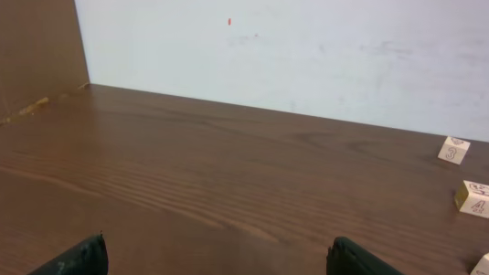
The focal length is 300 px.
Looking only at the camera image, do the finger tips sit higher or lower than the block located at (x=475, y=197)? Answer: Lower
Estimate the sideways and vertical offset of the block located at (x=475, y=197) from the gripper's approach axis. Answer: 30.4 cm to the right, then 13.5 cm down
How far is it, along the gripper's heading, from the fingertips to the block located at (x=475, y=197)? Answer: About 21.6 cm
